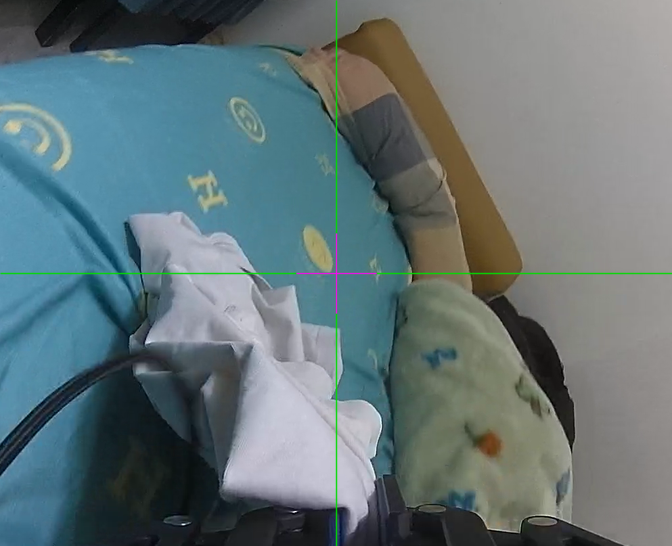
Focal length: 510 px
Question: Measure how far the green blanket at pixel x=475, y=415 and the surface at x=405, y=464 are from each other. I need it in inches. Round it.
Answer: 5 inches

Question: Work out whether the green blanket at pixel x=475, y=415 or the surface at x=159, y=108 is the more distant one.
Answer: the green blanket at pixel x=475, y=415

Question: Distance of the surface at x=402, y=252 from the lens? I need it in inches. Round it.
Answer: 40 inches

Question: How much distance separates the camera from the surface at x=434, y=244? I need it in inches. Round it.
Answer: 41 inches

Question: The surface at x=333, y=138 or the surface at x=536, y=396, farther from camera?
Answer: the surface at x=333, y=138

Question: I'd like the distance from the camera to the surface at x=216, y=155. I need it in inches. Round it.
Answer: 21 inches

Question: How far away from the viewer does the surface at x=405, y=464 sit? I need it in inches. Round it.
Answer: 24 inches

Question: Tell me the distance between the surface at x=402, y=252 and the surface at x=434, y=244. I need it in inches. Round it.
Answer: 3 inches

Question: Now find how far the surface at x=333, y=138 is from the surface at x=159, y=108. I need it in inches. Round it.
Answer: 19 inches

